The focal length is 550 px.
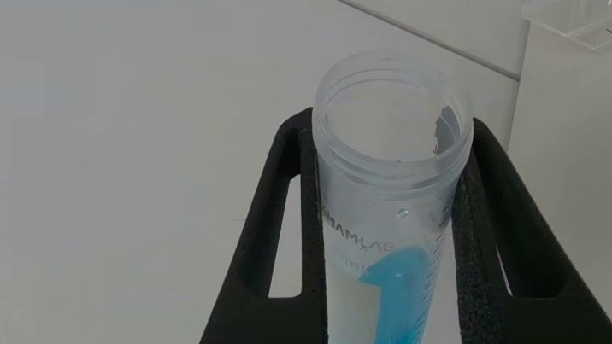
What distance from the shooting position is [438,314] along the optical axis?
1.408ft

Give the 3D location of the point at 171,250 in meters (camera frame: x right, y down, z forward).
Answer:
(-0.088, 0.051, 0.370)

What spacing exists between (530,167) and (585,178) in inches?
2.46

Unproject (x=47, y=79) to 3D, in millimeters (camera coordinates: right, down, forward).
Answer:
(-167, -60, 362)

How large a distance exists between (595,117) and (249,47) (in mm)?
258

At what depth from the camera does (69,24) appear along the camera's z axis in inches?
14.60

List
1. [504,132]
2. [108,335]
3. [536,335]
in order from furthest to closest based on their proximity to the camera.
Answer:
[504,132] → [108,335] → [536,335]

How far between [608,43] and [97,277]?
0.379m

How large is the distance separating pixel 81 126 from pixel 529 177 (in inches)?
13.32

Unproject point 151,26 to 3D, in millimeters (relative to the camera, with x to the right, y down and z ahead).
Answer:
(-107, -102, 386)

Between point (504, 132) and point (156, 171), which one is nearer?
point (156, 171)

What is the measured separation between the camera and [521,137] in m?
0.461

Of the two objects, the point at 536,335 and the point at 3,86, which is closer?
the point at 536,335

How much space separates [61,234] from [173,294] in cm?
7.9

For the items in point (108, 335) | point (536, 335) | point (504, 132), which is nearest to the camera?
point (536, 335)

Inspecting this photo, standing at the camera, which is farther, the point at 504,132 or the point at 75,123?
the point at 504,132

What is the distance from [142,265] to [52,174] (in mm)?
80

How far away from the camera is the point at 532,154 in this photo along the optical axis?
0.445 metres

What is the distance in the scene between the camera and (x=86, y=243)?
1.164ft

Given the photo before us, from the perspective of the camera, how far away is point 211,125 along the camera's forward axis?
38.9 centimetres

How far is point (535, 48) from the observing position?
1.563 ft

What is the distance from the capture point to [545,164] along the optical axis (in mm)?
427

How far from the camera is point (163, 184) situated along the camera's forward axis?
1.226 feet
